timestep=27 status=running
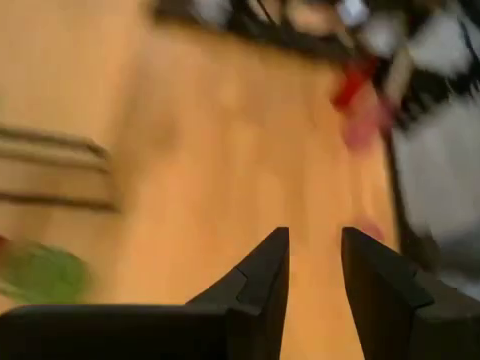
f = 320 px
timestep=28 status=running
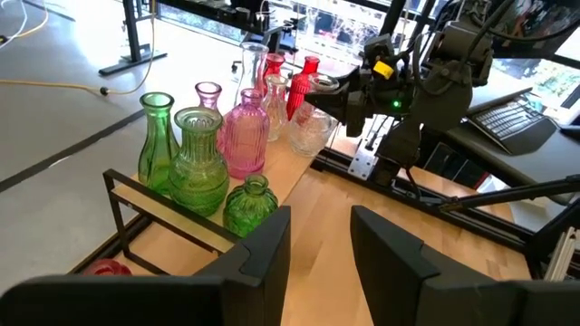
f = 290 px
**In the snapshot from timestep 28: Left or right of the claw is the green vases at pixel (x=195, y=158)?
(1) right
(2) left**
2

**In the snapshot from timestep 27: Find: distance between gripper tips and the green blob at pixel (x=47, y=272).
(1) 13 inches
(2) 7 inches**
1

